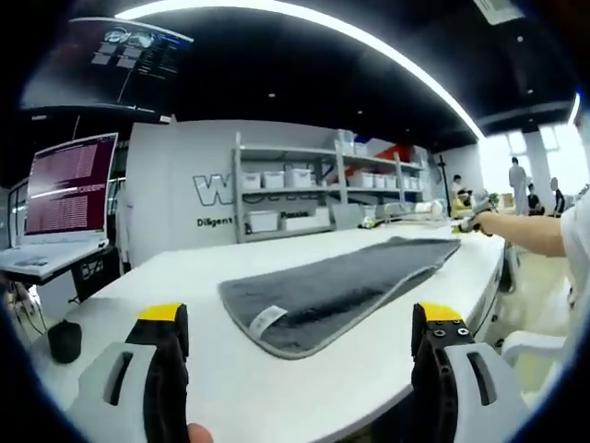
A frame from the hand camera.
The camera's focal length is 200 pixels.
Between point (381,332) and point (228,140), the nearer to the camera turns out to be point (381,332).
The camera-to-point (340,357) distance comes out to 16 centimetres.
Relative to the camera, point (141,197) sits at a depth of 202 centimetres.
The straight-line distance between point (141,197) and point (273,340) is 284 centimetres.
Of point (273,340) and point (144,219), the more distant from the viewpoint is point (144,219).
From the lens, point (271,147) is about 247 centimetres away.
